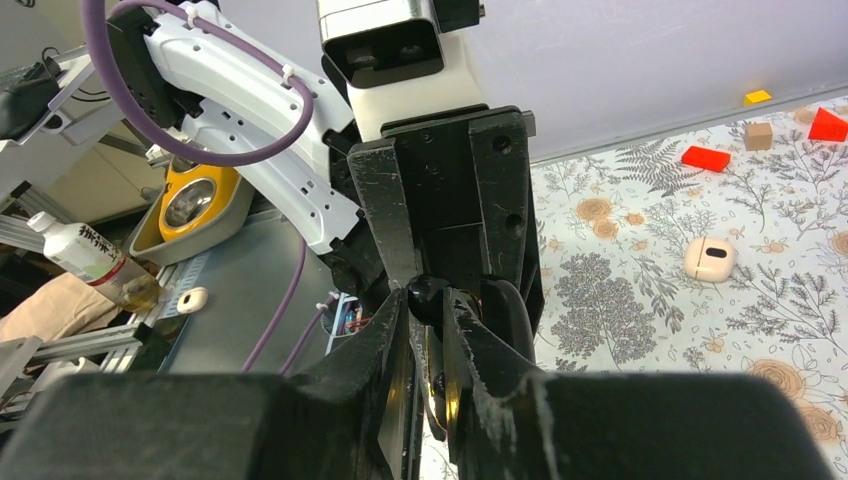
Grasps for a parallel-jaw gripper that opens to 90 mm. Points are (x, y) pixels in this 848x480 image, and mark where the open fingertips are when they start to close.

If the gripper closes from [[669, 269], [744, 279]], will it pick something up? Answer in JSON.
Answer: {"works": true}

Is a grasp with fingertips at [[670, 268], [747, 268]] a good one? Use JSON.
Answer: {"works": true}

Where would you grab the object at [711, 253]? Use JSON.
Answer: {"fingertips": [[673, 258], [743, 270]]}

